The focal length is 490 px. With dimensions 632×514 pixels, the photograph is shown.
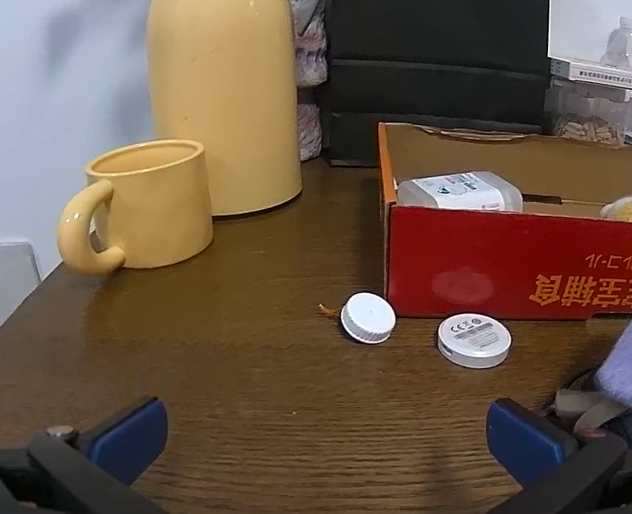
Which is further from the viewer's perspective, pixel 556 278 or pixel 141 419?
pixel 556 278

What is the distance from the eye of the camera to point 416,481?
0.178 metres

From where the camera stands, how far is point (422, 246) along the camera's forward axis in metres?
0.258

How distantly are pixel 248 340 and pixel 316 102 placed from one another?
0.376 metres

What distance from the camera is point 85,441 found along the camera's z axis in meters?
0.097

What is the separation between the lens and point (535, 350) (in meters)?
0.250

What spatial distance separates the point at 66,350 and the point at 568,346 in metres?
0.293

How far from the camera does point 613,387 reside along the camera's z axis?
16.0cm

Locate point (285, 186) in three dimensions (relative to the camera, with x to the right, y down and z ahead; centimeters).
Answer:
(-2.8, -6.5, 45.1)

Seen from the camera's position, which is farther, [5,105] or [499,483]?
[5,105]

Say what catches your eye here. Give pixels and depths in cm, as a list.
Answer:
- yellow mug [149,205]: 32.9 cm
- round white tin [474,341]: 24.5 cm
- black paper bag [440,33]: 49.9 cm
- yellow jug [222,73]: 38.0 cm
- white cap [369,318]: 25.9 cm

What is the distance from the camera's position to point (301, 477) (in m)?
0.183

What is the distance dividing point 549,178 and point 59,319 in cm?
44.9

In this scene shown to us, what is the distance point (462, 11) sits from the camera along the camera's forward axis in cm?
48.4

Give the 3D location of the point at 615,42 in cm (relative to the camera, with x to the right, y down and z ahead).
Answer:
(41.5, -30.9, 54.7)

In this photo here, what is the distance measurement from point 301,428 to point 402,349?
3.03 inches

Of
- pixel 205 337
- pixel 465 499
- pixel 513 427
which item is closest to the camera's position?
pixel 513 427

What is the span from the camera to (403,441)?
19.8 centimetres
